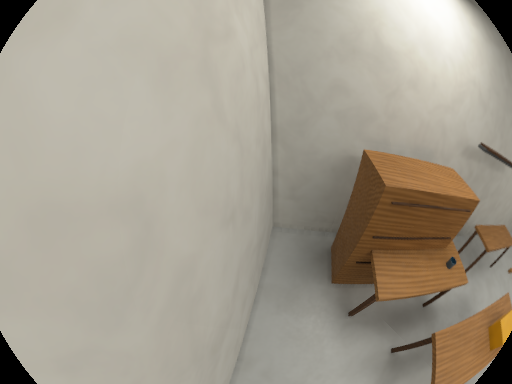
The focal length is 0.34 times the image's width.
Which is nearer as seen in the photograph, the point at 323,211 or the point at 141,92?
the point at 141,92

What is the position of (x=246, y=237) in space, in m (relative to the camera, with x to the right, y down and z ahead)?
(-0.064, 0.306, 1.151)

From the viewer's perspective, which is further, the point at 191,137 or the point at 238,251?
the point at 238,251

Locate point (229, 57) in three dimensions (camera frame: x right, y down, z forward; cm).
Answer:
(-11.1, -56.5, 58.1)

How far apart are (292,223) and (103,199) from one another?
2.420 meters

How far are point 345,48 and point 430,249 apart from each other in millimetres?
2091

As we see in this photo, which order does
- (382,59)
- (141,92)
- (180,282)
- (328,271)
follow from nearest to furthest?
(141,92)
(180,282)
(382,59)
(328,271)

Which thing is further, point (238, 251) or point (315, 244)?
point (315, 244)

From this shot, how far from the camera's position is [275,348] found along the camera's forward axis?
49.46 inches

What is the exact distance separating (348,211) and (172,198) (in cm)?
171.5

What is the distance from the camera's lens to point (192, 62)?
0.376 metres

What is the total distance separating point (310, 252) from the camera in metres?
2.171

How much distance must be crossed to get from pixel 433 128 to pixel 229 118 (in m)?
2.114

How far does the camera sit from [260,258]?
1814 millimetres

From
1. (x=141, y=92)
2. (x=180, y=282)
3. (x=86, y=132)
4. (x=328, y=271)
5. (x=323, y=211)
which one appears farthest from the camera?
(x=323, y=211)

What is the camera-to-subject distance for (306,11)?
880 mm

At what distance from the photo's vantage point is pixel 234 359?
1.086 m

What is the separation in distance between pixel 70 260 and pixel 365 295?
2.412 m

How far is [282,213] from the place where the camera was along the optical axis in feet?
7.821

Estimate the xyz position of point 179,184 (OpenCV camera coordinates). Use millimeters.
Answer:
(-199, -20, 428)

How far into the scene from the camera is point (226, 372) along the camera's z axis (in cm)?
87.2

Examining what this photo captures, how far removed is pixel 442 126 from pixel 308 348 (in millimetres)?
2766

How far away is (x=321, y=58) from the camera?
114.3 cm
